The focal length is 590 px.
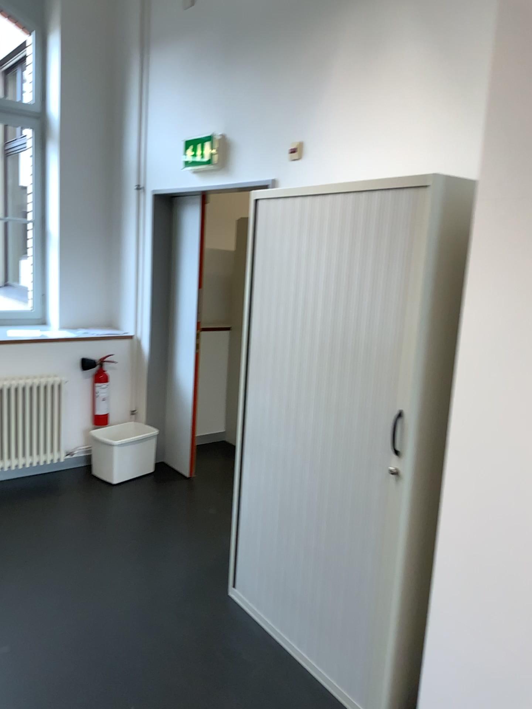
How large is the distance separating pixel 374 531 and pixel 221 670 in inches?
35.1

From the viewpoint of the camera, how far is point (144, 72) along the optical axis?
13.8 feet

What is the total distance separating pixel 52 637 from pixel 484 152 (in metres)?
2.42

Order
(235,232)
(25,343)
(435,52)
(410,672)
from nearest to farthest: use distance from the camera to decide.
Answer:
(410,672) < (435,52) < (25,343) < (235,232)

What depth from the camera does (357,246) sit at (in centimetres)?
202

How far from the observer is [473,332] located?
168 centimetres

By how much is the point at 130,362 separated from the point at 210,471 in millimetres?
1016

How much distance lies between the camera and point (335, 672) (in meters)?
2.22

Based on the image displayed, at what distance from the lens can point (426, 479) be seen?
6.42ft

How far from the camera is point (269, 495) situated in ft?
8.33

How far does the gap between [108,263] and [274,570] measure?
301 cm

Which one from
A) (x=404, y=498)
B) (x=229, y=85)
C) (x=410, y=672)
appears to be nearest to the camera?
(x=404, y=498)

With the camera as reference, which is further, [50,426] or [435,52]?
[50,426]

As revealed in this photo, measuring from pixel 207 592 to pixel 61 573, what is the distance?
74cm

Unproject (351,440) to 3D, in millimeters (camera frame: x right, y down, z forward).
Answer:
(307, 331, 2082)

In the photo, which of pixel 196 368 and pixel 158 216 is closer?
pixel 158 216

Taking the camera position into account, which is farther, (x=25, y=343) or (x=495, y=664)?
(x=25, y=343)

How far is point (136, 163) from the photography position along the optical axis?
14.2 ft

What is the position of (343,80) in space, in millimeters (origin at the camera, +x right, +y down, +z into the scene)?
(359, -1216, 2693)

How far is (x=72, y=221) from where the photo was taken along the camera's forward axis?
4.50 m

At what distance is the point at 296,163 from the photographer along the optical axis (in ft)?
9.75

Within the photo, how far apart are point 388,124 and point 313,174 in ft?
1.58

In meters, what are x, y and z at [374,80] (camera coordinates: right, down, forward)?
(0.47, -1.15, 2.55)
